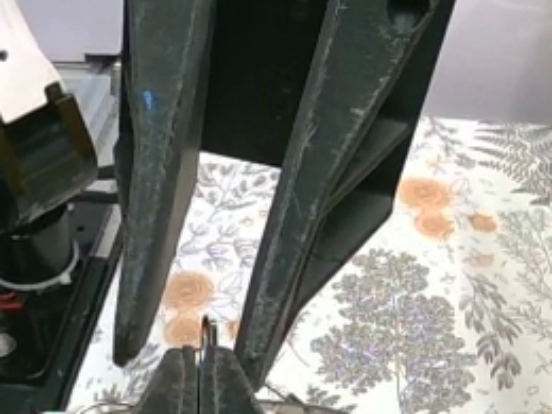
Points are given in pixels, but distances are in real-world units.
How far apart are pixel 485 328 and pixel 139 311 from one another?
457 millimetres

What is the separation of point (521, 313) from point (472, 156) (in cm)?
19.1

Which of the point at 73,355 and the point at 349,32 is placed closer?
the point at 349,32

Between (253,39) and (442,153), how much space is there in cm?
58.3

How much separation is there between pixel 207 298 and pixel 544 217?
11.00 inches

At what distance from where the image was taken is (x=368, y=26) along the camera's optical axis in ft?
0.535

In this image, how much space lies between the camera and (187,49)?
0.162 meters

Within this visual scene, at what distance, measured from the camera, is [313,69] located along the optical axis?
166 mm

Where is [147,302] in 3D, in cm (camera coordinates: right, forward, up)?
(-2.5, 15.9, -1.9)

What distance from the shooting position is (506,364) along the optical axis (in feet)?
1.811

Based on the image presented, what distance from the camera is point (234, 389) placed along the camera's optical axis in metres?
0.117

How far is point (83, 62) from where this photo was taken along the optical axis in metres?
0.852

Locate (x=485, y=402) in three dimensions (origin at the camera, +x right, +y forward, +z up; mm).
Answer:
(130, 526, -122)

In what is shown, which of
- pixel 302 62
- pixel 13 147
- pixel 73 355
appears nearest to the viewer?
pixel 302 62

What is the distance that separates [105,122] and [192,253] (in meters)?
0.207

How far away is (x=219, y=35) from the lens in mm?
179

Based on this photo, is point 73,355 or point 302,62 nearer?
point 302,62

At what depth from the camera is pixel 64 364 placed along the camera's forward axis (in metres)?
0.535

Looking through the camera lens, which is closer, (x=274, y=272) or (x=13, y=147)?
(x=274, y=272)

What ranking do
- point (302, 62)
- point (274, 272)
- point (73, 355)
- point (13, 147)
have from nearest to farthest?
point (274, 272) < point (302, 62) < point (13, 147) < point (73, 355)

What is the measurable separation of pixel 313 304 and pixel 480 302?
118 millimetres

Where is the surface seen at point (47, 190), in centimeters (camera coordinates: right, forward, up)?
(-14.2, 51.0, 1.0)

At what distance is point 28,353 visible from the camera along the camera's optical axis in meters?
0.536
